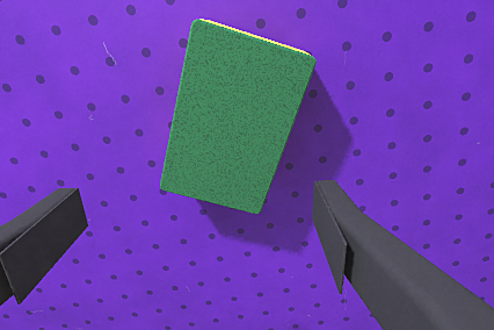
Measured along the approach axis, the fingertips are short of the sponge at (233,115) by 6 centimetres.
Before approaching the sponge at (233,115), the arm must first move 1 centimetre to the right and 2 centimetres up.
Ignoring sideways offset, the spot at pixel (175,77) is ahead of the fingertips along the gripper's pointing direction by 9 centimetres.
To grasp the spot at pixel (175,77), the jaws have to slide left.
